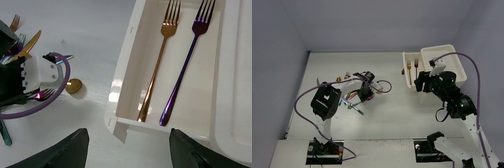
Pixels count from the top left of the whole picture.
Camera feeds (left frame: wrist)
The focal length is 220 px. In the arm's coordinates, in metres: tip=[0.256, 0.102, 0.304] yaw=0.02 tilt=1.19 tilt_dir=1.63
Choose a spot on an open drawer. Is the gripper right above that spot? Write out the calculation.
Open drawer: at (127, 66)
Going straight down, the gripper lands at: (145, 161)
Gap right in the picture ~ -0.011 m
Gap up in the picture ~ 0.099 m
Picture right, in the arm's axes = (cos(yaw), sin(yaw)) = (cos(0.02), sin(0.02)) = (1.000, 0.020)
Picture up, in the arm's axes = (-sin(yaw), cos(yaw)) = (-0.020, 1.000)
Move = gap right * picture right + gap up * picture up = -0.011 * (1.000, 0.020) + 0.099 * (-0.020, 1.000) = (-0.013, 0.099) m
Goal = tip + move = (0.256, 0.102) + (-0.013, 0.099) = (0.243, 0.201) m
Distance to move = sqrt((-0.013)**2 + 0.099**2) = 0.100 m
Lined up (within 0.02 m)? 0.100 >= 0.02, so no
